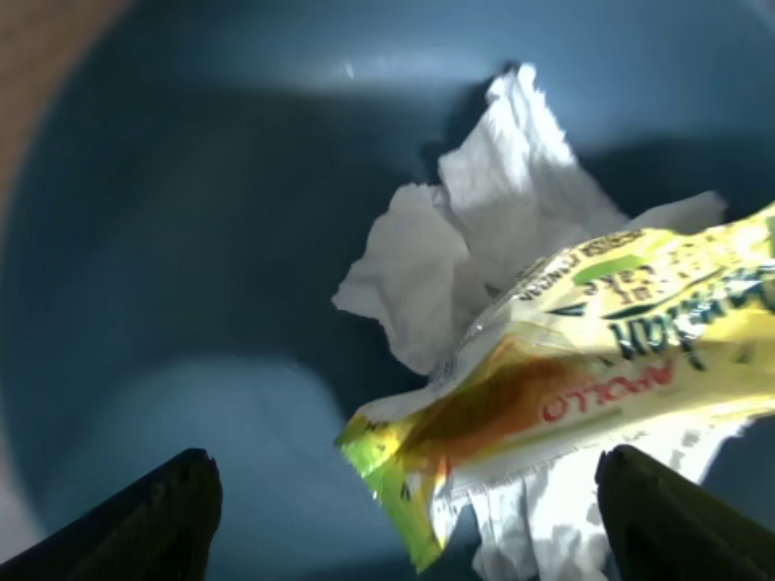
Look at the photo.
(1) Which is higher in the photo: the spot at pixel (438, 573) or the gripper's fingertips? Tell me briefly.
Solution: In the photo, the gripper's fingertips appear higher than the spot at pixel (438, 573).
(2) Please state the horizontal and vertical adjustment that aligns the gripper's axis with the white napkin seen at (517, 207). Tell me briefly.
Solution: 32mm right and 29mm up, then it's aligned.
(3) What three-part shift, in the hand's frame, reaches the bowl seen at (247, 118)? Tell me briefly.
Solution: 44mm left, 51mm up and 83mm forward in the hand's frame.
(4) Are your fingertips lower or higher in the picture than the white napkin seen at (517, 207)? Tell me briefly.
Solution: In the picture, the fingertips appear lower than the white napkin seen at (517, 207).
